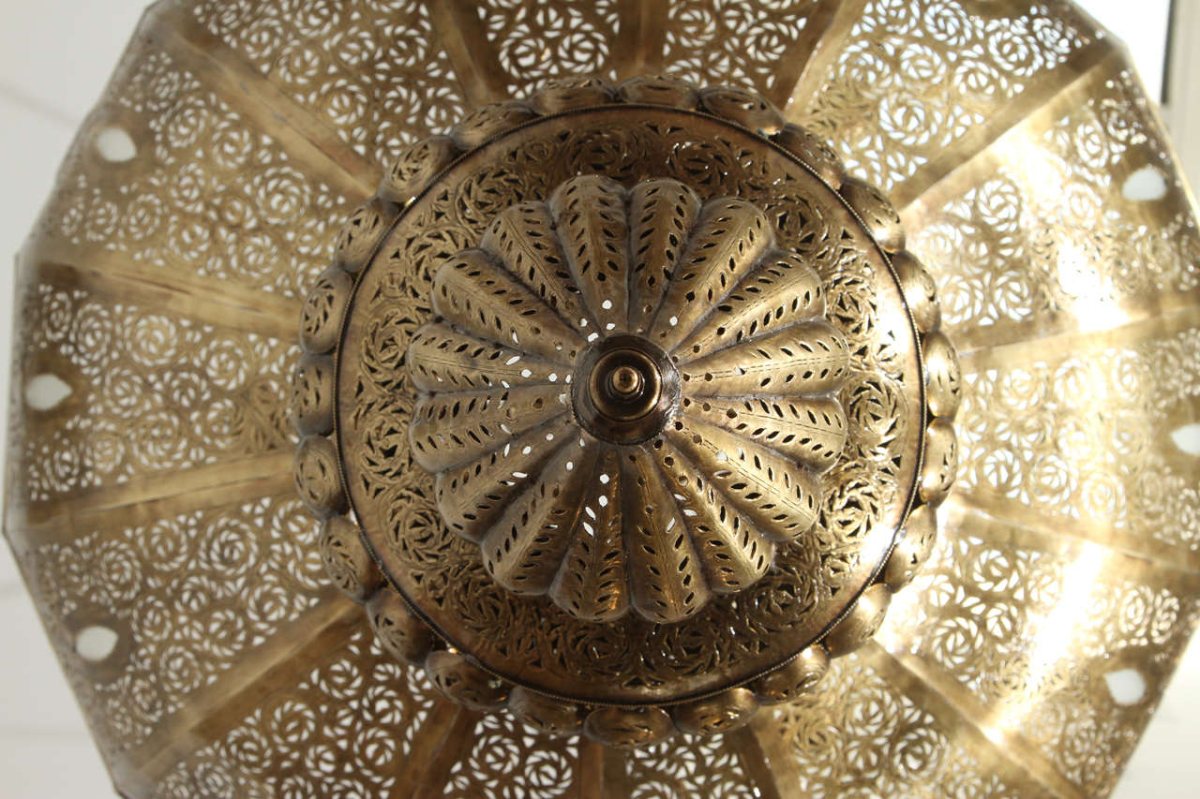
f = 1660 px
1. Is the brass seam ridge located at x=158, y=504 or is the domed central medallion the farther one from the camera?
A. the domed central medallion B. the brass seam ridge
B.
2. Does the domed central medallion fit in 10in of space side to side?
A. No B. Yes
B.
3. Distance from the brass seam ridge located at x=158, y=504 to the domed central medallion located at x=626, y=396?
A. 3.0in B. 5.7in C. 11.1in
C.
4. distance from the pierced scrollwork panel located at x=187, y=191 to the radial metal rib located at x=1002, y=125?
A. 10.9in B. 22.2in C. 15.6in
C.
